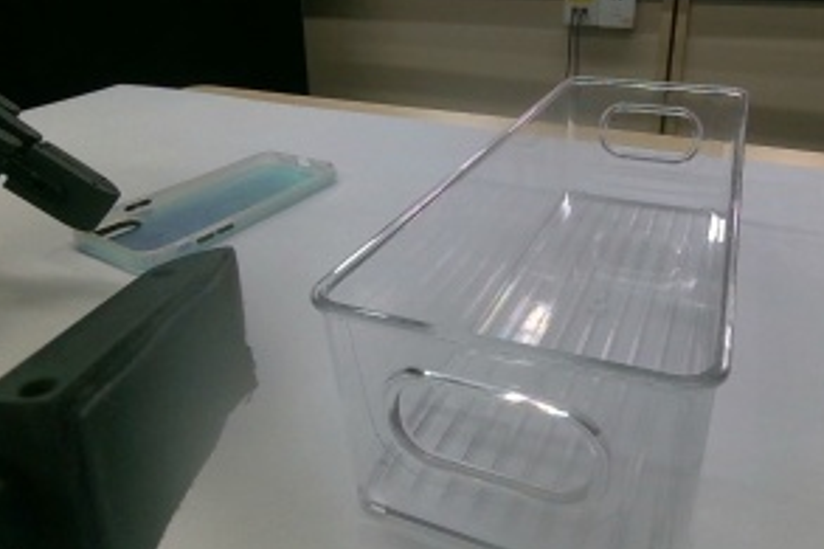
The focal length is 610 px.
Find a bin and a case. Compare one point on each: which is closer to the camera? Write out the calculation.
Bin: pixel (563, 240), depth: about 32.8 cm
Case: pixel (217, 209), depth: about 37.4 cm
Compare the depths: 32.8 < 37.4
Closer to the camera: bin
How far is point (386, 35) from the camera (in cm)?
169.8
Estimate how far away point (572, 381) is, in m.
0.132
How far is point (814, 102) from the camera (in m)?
1.409
